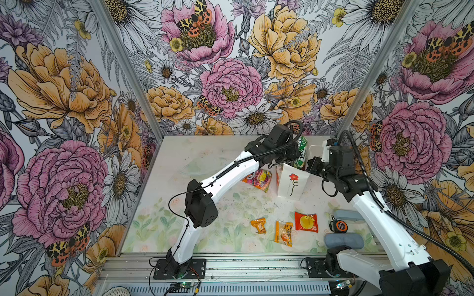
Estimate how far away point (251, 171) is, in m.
0.579
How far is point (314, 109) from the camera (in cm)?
112.2
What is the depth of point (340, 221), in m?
0.846
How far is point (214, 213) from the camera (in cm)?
54.4
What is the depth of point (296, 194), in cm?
90.7
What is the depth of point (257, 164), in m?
0.573
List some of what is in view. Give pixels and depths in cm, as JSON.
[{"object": "white floral paper bag", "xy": [291, 180], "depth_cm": 82.0}, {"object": "orange yellow snack packet", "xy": [283, 230], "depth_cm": 83.6}, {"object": "small orange candy packet", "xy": [259, 223], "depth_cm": 85.5}, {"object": "black orange tape measure", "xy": [339, 226], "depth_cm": 83.4}, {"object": "red yellow snack packet", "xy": [308, 222], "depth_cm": 86.3}]
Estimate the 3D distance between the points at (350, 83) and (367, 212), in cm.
78.4
